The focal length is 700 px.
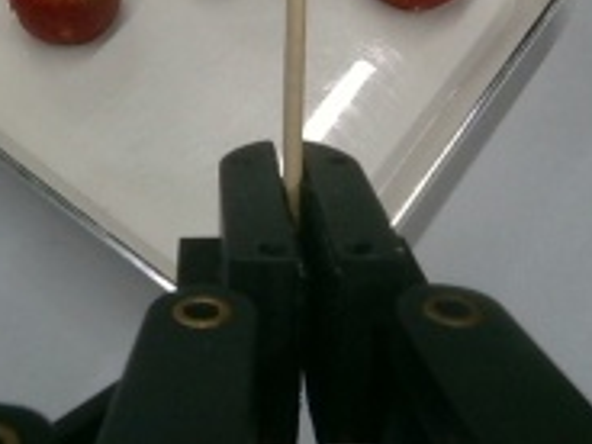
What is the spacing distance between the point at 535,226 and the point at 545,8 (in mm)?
55

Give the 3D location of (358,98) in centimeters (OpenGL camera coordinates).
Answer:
(1.6, 3.3, -18.4)

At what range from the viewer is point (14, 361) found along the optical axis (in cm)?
15.1

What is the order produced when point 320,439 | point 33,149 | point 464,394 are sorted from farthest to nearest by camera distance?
point 33,149, point 320,439, point 464,394

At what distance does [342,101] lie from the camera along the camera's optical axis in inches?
7.22

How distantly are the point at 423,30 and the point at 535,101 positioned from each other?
0.115 ft

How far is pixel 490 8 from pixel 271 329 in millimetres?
152

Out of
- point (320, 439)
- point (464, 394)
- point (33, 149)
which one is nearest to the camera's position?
point (464, 394)

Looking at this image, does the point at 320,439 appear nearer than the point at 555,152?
Yes

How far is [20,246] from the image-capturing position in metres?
0.162

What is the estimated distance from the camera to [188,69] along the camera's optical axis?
18.3 centimetres

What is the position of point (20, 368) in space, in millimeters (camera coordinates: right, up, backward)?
(-61, -32, -151)

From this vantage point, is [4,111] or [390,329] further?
[4,111]

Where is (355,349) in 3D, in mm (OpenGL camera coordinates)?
(6, -13, -78)

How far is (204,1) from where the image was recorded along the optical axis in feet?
0.630

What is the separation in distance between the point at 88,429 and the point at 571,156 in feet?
0.506

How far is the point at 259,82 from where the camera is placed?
0.183 m

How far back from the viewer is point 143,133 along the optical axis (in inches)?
6.86

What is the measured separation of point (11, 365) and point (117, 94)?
0.237ft

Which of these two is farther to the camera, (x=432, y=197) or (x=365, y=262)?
(x=432, y=197)

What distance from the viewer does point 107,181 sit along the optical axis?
168 mm

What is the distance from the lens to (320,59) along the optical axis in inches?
7.40
